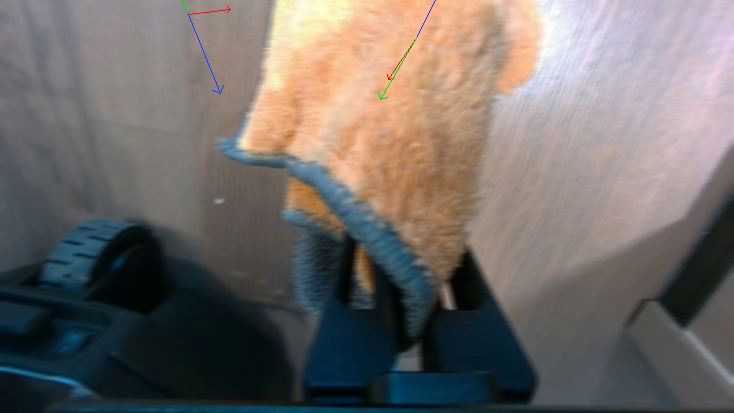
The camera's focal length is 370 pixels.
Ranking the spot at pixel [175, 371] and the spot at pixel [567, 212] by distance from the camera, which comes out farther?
spot at pixel [567, 212]
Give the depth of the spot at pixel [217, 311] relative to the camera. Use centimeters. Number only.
48.7
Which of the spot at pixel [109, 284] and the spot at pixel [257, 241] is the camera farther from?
spot at pixel [257, 241]
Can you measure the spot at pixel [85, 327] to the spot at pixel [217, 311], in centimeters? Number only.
16.1
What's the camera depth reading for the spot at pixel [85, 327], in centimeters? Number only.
34.2
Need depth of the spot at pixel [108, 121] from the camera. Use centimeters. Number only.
44.8
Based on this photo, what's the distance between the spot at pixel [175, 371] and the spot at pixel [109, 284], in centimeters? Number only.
15.0
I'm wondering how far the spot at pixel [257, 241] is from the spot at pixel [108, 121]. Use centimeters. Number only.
23.2
